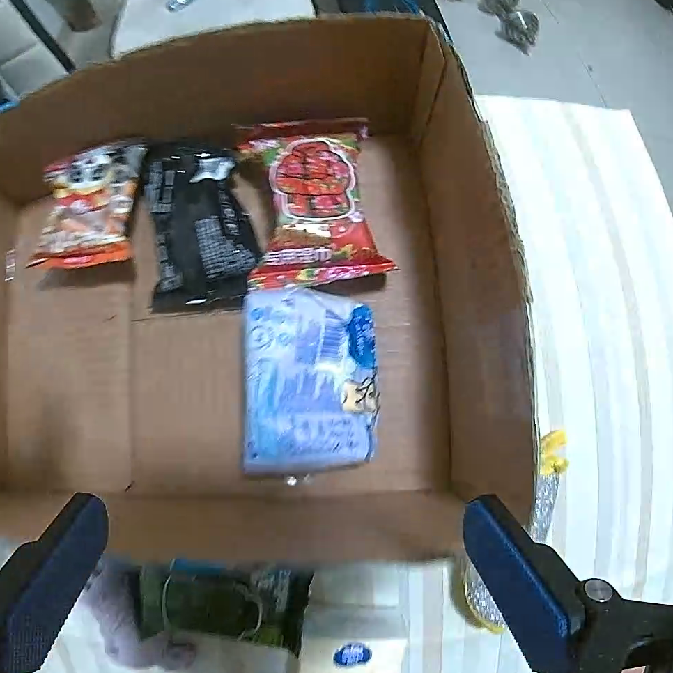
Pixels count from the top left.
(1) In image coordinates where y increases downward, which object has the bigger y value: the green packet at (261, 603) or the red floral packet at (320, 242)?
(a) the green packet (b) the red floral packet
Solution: (a) the green packet
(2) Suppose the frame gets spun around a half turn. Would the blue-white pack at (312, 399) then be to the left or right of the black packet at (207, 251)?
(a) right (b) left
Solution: (b) left
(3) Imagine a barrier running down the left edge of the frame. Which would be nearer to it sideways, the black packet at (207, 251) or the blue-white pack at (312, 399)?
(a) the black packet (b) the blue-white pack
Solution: (a) the black packet
